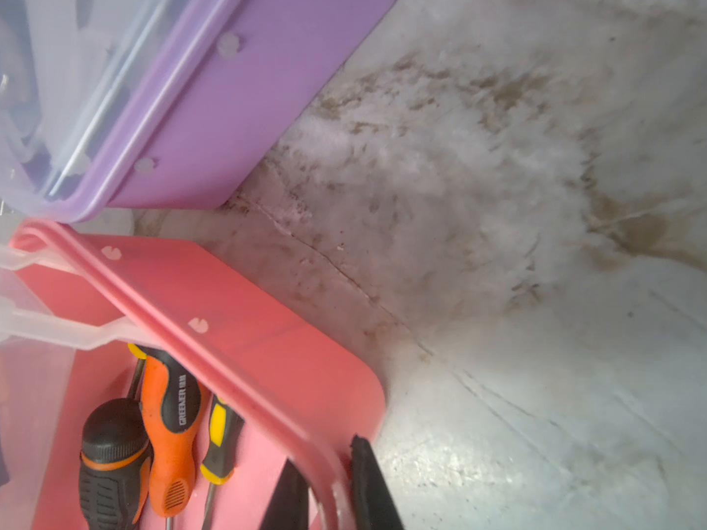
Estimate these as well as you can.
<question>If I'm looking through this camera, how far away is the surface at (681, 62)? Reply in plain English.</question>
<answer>The surface at (681, 62) sits about 10.9 centimetres away.</answer>
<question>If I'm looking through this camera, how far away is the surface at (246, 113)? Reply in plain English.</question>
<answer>The surface at (246, 113) sits about 12.7 centimetres away.</answer>
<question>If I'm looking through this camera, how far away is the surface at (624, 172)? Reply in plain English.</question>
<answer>The surface at (624, 172) sits about 11.5 centimetres away.</answer>
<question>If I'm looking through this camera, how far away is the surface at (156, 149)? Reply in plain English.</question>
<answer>The surface at (156, 149) sits about 10.5 centimetres away.</answer>
